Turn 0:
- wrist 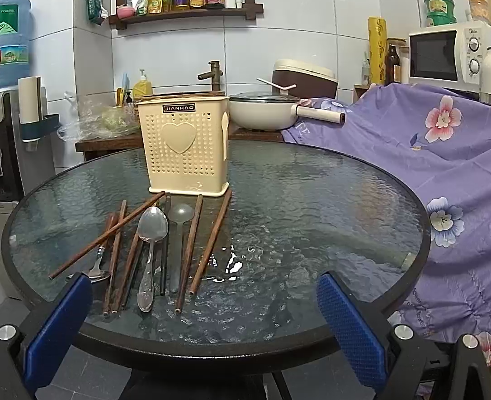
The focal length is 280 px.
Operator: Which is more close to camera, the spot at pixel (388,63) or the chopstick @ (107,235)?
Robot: chopstick @ (107,235)
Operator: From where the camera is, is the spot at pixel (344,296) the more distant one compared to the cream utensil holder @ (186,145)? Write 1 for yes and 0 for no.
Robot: 0
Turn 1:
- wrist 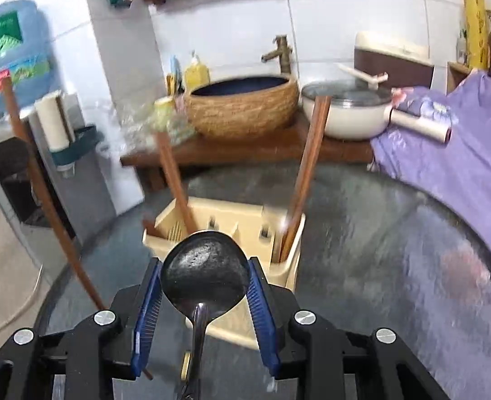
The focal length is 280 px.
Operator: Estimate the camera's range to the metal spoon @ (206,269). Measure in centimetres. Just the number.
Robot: 11.2
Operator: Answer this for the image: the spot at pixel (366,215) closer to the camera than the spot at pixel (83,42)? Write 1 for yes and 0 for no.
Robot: 1
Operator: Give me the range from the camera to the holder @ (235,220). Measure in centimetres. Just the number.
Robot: 28.7
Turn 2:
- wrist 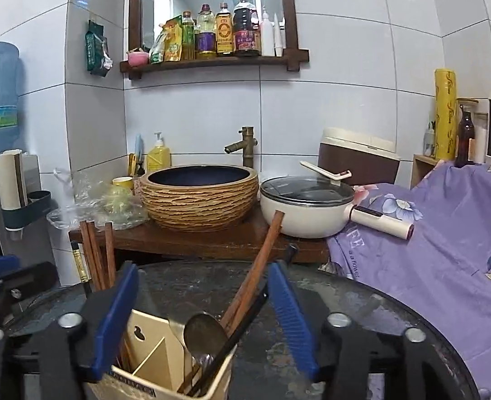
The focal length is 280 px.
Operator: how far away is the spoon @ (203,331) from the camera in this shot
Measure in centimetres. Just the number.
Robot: 18.6
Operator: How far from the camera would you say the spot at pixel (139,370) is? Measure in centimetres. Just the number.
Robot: 18.7
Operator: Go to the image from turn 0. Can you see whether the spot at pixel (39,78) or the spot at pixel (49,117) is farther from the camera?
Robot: spot at pixel (49,117)
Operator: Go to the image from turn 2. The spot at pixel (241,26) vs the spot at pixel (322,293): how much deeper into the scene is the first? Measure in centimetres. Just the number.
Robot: 35.3
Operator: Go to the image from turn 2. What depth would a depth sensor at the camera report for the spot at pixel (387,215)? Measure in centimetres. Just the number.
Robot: 66.3
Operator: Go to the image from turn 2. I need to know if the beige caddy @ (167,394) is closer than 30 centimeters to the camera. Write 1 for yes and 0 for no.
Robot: 1
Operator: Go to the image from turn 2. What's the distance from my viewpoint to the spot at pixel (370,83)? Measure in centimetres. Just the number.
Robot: 99.8
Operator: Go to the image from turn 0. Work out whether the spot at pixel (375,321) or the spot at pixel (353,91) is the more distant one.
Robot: spot at pixel (353,91)
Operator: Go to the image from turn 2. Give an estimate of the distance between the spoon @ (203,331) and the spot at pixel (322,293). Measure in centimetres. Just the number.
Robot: 39.3
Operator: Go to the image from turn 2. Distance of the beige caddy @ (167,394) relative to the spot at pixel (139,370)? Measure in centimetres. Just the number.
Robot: 5.2
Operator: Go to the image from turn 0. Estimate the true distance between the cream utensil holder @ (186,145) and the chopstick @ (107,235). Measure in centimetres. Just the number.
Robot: 18.7
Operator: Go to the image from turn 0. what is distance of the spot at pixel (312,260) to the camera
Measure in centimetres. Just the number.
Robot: 29.5
